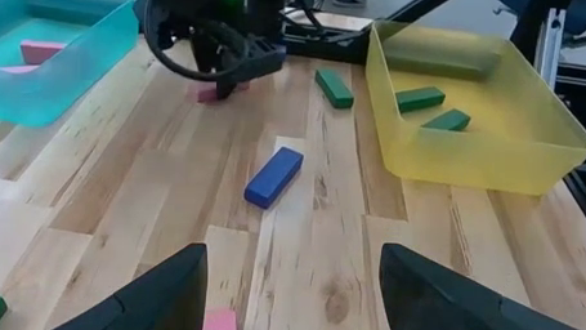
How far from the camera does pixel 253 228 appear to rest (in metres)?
0.352

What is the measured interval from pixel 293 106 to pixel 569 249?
0.315m

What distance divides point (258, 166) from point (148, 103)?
0.524 ft

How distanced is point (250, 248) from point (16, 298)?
17.3 centimetres

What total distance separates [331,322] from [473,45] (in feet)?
1.527

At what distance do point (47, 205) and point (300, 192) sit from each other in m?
0.224

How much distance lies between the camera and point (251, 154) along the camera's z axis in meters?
0.431

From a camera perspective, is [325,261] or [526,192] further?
[526,192]

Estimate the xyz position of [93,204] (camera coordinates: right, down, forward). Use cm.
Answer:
(-17.2, 3.4, 34.5)

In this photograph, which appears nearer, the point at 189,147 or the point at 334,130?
the point at 189,147

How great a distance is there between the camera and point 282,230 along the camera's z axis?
356 millimetres

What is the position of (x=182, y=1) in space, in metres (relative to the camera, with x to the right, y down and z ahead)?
(-0.091, -0.133, 0.344)

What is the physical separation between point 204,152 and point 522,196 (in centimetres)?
32.7

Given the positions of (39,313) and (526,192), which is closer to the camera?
(39,313)

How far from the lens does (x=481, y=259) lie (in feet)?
1.197

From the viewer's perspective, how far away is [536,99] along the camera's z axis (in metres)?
0.495

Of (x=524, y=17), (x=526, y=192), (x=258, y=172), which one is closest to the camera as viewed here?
(x=258, y=172)

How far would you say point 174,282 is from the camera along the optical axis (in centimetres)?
7.8

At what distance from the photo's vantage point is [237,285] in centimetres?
30.6

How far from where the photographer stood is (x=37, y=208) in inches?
13.06

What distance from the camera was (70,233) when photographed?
1.041ft

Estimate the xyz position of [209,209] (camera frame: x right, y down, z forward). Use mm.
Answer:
(-74, 39, 362)

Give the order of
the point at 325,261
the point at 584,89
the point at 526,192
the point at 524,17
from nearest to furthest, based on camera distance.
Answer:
1. the point at 325,261
2. the point at 526,192
3. the point at 524,17
4. the point at 584,89
